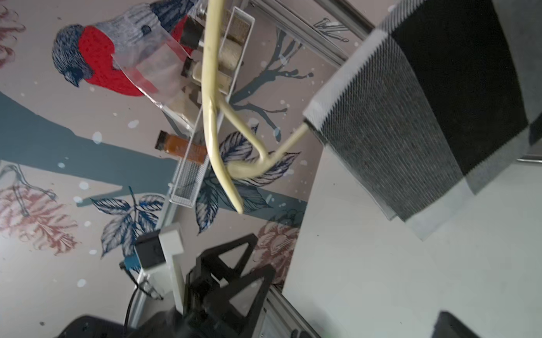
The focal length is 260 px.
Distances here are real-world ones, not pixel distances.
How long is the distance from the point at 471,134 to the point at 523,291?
0.236 m

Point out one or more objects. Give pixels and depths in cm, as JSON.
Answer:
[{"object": "scarf", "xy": [431, 100], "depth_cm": 20.1}]

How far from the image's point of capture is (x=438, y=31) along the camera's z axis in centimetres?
18.3

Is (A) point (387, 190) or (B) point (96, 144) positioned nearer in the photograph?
(A) point (387, 190)

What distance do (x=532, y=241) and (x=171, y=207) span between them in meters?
0.698

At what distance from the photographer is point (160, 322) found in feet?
0.303

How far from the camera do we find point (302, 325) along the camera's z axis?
0.647 meters

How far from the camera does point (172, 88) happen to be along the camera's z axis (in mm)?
608

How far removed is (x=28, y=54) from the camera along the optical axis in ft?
1.922

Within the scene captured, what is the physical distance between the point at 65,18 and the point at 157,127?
256mm

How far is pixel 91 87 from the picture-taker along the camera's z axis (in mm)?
626

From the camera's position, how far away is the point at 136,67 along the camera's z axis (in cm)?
57.4

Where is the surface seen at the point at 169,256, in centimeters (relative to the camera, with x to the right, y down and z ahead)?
(-10.9, 9.0, 29.9)

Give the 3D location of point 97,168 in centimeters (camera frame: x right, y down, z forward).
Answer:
(-38.5, 0.1, 64.1)

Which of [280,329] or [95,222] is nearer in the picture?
[95,222]

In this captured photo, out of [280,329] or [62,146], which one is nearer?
[62,146]

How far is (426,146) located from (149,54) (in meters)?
0.585

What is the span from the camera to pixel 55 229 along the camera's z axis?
2.034ft
